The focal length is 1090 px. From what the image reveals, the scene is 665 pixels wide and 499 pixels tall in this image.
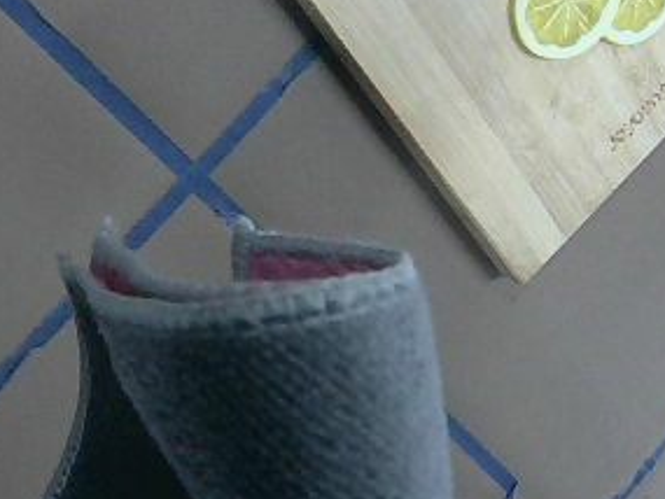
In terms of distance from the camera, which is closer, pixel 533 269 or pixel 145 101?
pixel 145 101

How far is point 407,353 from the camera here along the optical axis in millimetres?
123

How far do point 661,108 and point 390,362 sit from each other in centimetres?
50.2

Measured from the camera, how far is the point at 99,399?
169 millimetres

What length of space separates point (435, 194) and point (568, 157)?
2.98 inches

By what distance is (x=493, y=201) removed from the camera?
55.2cm

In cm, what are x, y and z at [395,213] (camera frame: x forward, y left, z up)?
(54.0, -3.1, 1.8)

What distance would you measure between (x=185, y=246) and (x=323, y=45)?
110 mm

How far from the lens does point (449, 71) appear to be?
50.8 cm

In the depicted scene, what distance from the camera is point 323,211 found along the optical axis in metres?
0.518

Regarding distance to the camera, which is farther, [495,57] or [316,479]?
[495,57]

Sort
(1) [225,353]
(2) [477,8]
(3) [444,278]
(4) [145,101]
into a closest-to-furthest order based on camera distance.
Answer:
(1) [225,353]
(4) [145,101]
(2) [477,8]
(3) [444,278]

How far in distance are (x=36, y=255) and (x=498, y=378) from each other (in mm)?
282

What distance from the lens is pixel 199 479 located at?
13.5 centimetres

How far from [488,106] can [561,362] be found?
0.184 meters

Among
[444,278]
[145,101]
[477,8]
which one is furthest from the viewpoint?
[444,278]

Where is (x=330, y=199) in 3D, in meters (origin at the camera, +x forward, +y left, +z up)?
(0.517, 0.001, 0.024)

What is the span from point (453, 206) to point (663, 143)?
147 millimetres

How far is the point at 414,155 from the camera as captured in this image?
0.531 meters

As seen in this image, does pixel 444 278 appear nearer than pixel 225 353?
No

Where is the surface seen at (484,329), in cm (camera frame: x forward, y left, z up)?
(59.8, -8.3, -4.4)

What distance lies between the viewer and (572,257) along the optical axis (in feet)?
2.009

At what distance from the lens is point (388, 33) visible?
485mm
